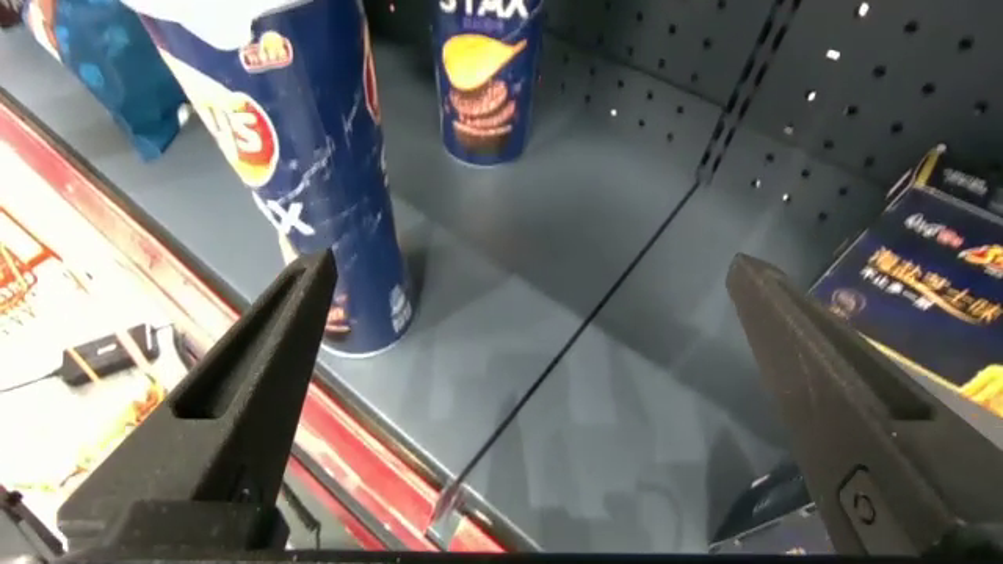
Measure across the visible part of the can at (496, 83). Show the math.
Actual span ~ 6.7 cm
Edge pixels: (438, 83), (535, 83)
Apparent span = 535 - 438 = 97 px
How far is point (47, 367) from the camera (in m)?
1.137
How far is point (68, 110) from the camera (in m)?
0.438
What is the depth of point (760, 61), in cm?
32.5
